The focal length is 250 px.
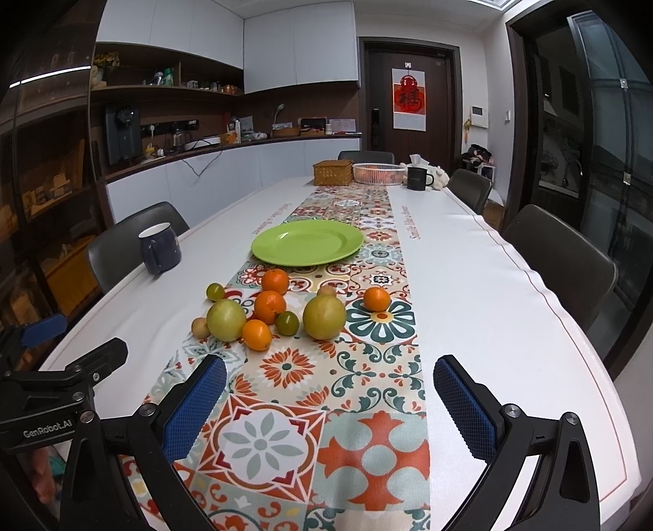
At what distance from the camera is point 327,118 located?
1975mm

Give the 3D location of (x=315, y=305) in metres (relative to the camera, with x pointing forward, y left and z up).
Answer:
(0.267, 0.016, -0.025)

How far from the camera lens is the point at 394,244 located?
1.633 ft

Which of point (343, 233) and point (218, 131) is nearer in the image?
point (343, 233)

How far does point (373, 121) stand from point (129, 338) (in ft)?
8.34

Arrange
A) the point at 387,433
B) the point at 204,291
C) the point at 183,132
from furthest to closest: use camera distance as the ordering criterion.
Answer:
the point at 183,132 → the point at 204,291 → the point at 387,433

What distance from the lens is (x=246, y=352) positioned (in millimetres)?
265

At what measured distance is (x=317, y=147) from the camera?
74.79 inches

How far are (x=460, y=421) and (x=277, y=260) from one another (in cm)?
37.5

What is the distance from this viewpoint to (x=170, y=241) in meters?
0.43

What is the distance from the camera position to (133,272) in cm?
44.1

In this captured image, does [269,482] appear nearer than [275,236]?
Yes

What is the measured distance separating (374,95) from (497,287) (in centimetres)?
240.6

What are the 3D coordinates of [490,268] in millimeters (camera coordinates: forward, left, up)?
(407, -302, 23)

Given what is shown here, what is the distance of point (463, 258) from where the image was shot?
0.44 meters

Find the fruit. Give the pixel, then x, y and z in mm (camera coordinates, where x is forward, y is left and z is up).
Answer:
[323,317], at (260, 7, -37)

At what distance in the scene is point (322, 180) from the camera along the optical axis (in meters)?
1.03

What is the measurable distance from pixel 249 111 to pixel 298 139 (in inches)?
28.64
